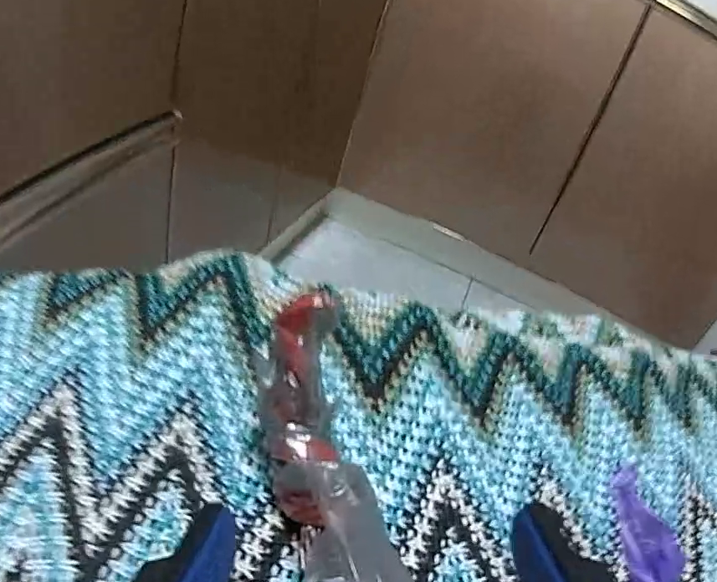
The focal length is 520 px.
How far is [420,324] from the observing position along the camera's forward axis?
8.30 inches

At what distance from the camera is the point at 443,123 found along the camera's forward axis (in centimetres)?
97.6

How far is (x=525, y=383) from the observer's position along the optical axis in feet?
0.68

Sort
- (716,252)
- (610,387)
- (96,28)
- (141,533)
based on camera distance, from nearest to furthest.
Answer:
(141,533) → (610,387) → (96,28) → (716,252)

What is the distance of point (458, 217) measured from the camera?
1.07m

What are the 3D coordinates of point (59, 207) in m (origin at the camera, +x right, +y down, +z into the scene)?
(-0.242, -0.077, 0.367)

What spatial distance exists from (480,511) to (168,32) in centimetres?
44.9

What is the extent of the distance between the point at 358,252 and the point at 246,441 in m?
0.97

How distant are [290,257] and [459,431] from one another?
2.930 ft

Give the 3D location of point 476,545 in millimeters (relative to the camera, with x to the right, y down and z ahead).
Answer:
(37, 80, 145)

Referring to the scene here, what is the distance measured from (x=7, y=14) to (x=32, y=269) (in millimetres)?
203

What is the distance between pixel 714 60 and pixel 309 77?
0.72m

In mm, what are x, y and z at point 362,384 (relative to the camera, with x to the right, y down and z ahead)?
(1, 34, 184)

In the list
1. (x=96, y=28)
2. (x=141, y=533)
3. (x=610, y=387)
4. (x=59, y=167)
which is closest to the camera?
(x=141, y=533)

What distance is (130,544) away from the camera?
118 mm

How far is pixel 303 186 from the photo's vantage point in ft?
3.09

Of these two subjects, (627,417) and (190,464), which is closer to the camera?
(190,464)

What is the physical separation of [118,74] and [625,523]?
0.46 meters

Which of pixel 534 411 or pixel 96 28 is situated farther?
pixel 96 28

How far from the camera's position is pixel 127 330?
176 millimetres

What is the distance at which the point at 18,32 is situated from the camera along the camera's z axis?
0.825 ft

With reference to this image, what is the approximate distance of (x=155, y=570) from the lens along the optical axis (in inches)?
3.22

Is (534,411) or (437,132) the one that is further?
(437,132)
